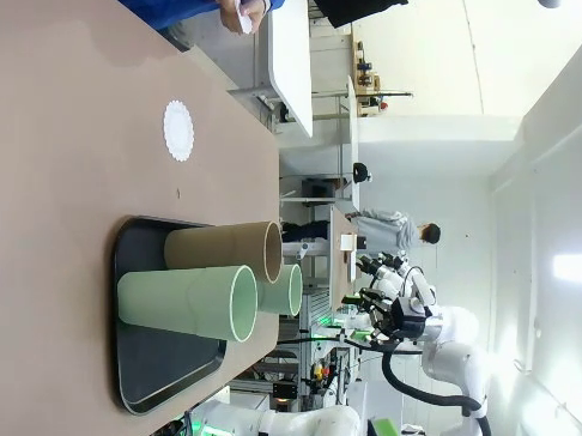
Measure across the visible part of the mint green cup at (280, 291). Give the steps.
True span ~ 6.4 cm
Endpoints: (280, 270), (280, 313)
Apparent span = 313 - 270 = 43 px
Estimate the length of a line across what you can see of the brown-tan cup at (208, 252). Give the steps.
True span ~ 16.5 cm
Endpoints: (164, 252), (282, 252)
Apparent span = 282 - 164 = 118 px
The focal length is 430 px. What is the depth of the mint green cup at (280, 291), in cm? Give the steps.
Distance from the camera = focal length * true span / apparent span = 430 * 6.4 / 43 = 64.0 cm
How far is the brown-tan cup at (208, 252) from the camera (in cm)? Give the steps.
Distance from the camera = focal length * true span / apparent span = 430 * 16.5 / 118 = 60.1 cm
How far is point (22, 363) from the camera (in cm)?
36.5
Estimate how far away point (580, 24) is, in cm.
292.9
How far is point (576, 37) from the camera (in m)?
3.00
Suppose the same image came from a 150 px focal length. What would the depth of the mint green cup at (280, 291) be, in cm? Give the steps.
Distance from the camera = focal length * true span / apparent span = 150 * 6.4 / 43 = 22.3 cm
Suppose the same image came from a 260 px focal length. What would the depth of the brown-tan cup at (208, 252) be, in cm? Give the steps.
Distance from the camera = focal length * true span / apparent span = 260 * 16.5 / 118 = 36.4 cm
